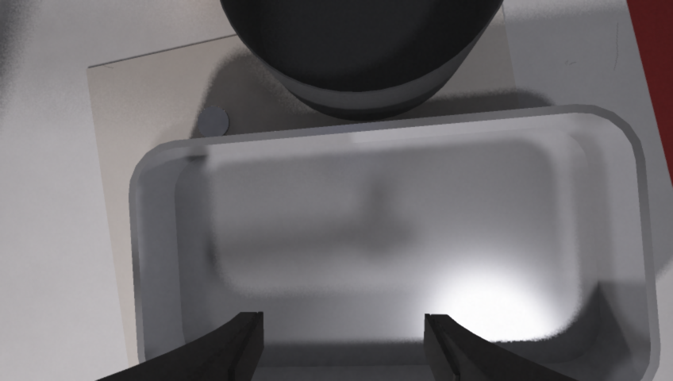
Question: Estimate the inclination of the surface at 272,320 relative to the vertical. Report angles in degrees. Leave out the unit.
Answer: 90

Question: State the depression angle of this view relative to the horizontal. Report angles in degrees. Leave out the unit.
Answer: 83

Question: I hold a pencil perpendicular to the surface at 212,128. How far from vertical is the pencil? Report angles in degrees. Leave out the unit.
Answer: 0

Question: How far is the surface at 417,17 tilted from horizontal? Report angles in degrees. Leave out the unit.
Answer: 0

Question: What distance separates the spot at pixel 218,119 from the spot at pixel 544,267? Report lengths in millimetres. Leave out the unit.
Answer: 251

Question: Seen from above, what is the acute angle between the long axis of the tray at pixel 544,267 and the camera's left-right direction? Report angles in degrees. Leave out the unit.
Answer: 4

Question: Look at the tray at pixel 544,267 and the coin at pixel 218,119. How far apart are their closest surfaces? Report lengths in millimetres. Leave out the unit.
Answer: 8

